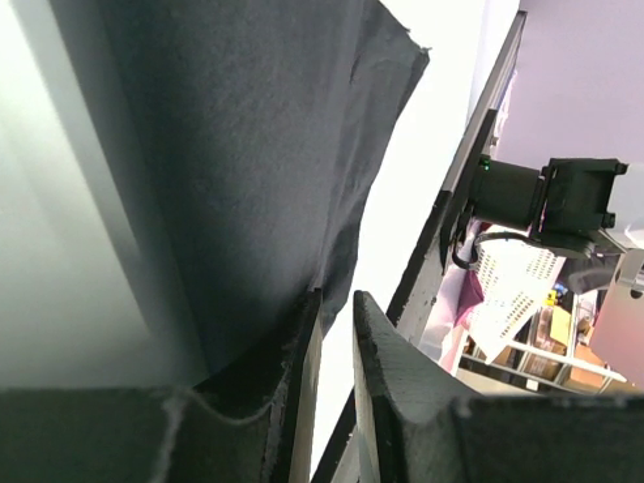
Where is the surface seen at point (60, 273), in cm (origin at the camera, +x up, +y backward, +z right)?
(-0.5, -7.4, -3.8)

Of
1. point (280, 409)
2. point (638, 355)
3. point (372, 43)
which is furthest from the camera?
point (638, 355)

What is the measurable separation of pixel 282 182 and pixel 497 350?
3.560 feet

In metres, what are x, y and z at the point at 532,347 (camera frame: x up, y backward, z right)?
(-0.813, -3.839, 1.607)

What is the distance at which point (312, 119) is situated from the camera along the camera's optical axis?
0.403ft

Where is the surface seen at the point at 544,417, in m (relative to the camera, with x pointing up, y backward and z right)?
(-0.011, -0.033, 0.014)

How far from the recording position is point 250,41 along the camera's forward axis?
9.2cm

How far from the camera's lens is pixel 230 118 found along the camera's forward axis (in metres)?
0.094

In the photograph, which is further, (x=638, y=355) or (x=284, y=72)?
(x=638, y=355)

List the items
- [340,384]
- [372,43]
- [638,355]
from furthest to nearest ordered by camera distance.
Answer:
[638,355] → [340,384] → [372,43]

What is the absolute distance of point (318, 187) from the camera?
138 mm

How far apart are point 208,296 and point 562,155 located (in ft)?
2.631

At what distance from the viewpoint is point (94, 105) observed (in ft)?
0.238

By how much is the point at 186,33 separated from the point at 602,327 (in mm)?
1275

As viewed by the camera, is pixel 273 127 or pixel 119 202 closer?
pixel 119 202

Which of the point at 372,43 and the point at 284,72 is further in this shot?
the point at 372,43

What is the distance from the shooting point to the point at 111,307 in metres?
0.086

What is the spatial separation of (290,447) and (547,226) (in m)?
0.446

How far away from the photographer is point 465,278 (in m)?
0.943

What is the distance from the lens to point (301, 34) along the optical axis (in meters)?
0.107

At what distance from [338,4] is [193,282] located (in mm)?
72

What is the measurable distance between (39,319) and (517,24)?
2.238 feet

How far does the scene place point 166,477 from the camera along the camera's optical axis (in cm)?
3.4
